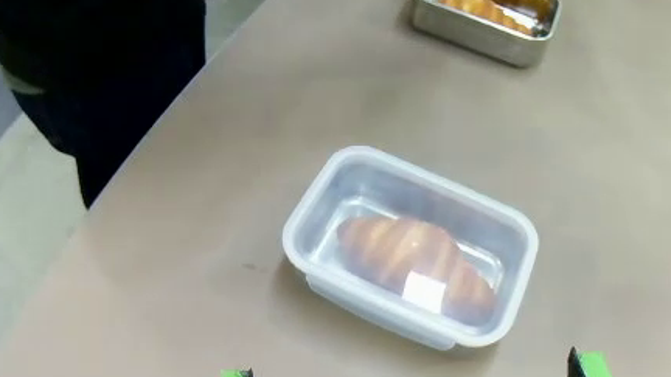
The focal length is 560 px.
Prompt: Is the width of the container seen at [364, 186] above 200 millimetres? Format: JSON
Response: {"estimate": false}

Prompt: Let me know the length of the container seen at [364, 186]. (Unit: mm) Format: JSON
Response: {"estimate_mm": 200}

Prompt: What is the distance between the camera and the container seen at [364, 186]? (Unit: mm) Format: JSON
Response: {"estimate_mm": 508}

